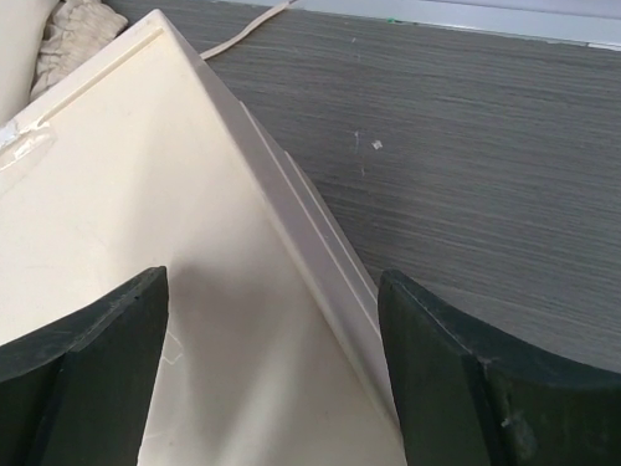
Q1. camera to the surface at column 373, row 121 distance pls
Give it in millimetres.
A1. Roughly 396 millimetres.

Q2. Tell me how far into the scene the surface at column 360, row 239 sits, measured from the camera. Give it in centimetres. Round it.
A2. Roughly 38 centimetres.

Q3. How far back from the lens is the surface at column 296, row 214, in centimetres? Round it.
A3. Roughly 16 centimetres.

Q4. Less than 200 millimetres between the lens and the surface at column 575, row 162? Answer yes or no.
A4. No.

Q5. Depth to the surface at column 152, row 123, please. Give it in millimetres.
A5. Roughly 161 millimetres.

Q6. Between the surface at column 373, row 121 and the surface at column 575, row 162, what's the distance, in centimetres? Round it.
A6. Roughly 15 centimetres.

